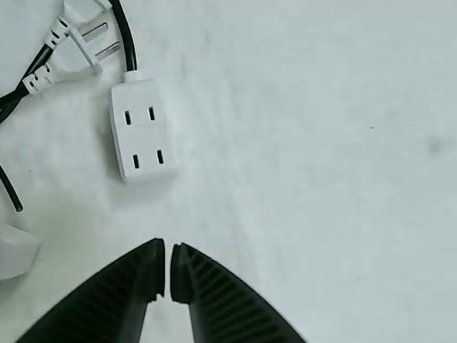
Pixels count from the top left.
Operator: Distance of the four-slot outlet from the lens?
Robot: About 18.9 centimetres
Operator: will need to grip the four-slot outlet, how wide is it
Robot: About 2.7 centimetres
